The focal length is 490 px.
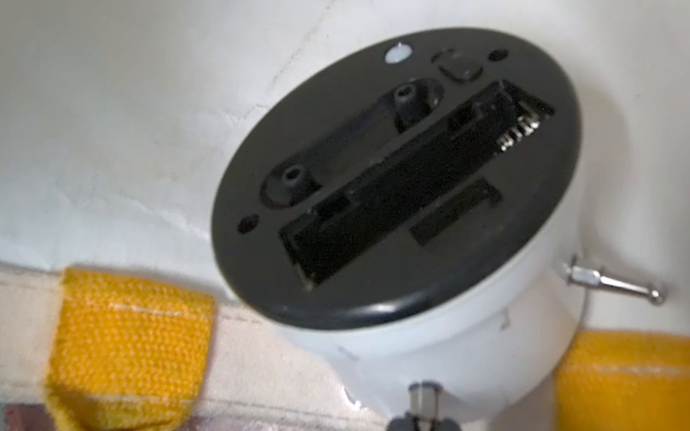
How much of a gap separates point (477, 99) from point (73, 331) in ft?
0.393

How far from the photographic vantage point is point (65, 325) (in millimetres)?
146

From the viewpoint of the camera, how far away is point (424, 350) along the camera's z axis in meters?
0.094

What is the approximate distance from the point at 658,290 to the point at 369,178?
6.7 cm

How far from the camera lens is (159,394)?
15.2cm

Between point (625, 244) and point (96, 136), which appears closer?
point (625, 244)

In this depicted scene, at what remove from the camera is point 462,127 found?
0.100 meters

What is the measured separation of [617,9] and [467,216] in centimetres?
7.2

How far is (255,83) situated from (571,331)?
0.106 metres

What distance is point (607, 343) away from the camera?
10.5 cm

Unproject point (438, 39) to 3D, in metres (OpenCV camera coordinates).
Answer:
(0.023, -0.040, 0.112)

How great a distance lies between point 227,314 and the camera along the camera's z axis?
0.161 metres

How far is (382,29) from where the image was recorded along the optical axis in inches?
5.45

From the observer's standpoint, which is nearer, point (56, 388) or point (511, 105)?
point (511, 105)

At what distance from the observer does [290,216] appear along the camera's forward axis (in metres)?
0.100

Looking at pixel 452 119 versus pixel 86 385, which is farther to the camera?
pixel 86 385

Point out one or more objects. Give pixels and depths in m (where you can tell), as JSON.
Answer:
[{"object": "small metal pin", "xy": [424, 392], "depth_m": 0.102}, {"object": "clock", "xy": [400, 188]}]

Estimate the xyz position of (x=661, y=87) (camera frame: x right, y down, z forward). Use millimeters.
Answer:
(74, -28, 103)
